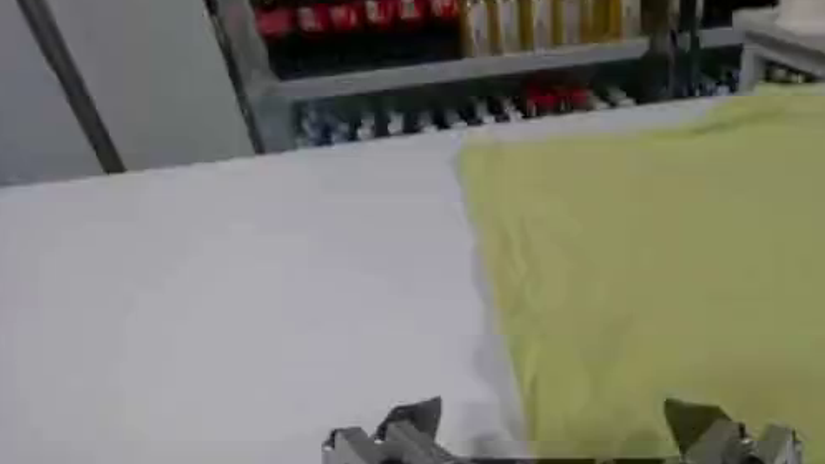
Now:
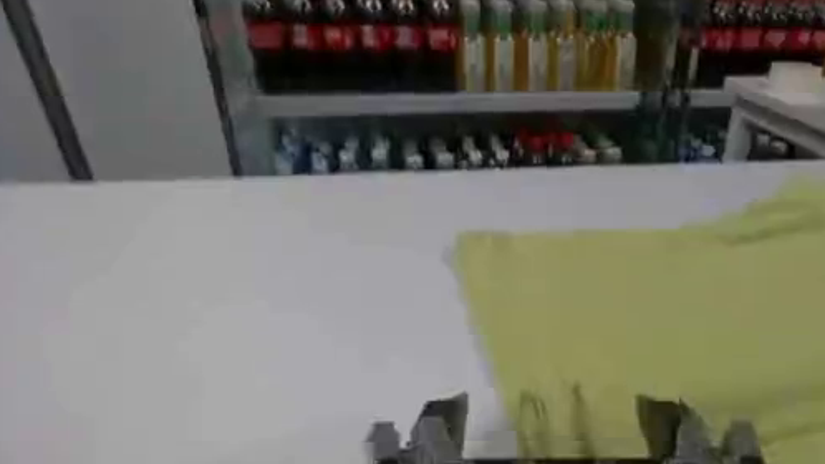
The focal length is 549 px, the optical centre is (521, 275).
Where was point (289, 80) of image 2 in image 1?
[301, 64]
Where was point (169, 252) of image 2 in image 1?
[210, 225]
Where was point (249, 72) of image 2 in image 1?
[263, 60]
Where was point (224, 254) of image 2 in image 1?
[258, 222]
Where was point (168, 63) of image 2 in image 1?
[185, 61]
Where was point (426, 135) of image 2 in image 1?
[440, 107]
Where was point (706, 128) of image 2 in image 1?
[720, 69]
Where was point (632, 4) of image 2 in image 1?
out of view
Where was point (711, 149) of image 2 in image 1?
[726, 91]
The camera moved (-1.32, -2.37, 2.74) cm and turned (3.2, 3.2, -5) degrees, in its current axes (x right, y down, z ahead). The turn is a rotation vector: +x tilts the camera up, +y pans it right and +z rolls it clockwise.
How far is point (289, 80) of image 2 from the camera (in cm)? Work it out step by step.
In image 1: (301, 64)
Lens distortion: small
Without the rotation = (301, 64) rotated by (-3.2, -3.2, 5) degrees = (288, 74)
Shift in y = 74 - 80 = -6 px, too small to triangulate
Depth by eye ≈ 120.0 cm
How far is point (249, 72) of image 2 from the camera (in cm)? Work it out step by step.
In image 1: (263, 60)
Lens distortion: small
Without the rotation = (263, 60) rotated by (-3.2, -3.2, 5) degrees = (249, 66)
Shift in y = 66 - 72 = -6 px, too small to triangulate
Depth by eye ≈ 117.0 cm
